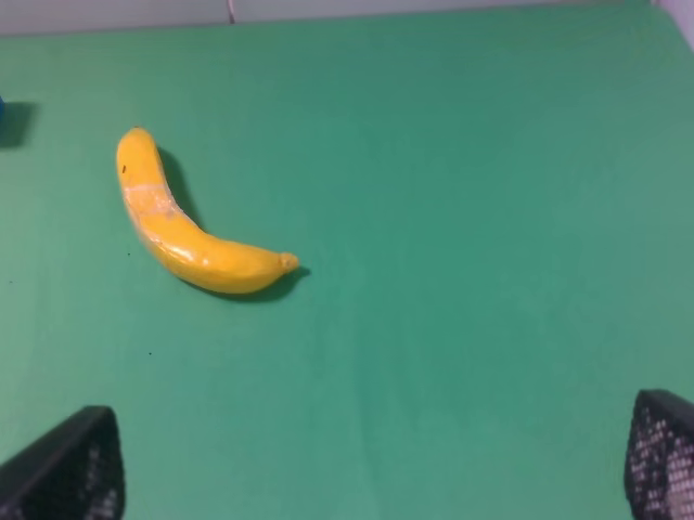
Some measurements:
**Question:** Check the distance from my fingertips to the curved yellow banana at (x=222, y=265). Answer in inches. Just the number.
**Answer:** 11.8

